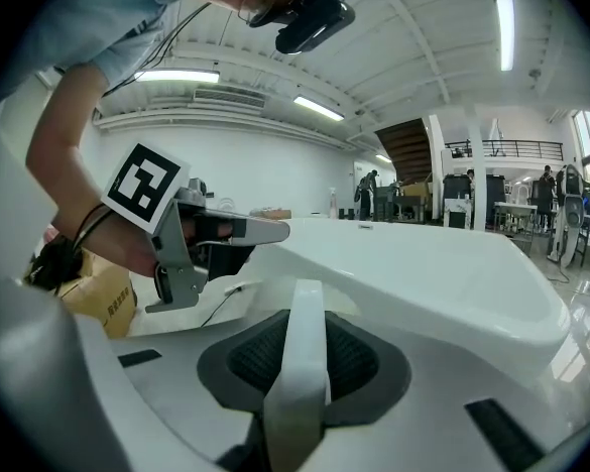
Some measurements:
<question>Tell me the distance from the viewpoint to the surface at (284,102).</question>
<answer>2.45 m</answer>
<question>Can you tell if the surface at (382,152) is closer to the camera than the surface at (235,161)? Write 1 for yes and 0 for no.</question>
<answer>0</answer>
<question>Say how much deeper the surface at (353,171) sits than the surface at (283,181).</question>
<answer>1.11 m</answer>
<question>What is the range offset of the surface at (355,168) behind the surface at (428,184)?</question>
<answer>2.06 m</answer>
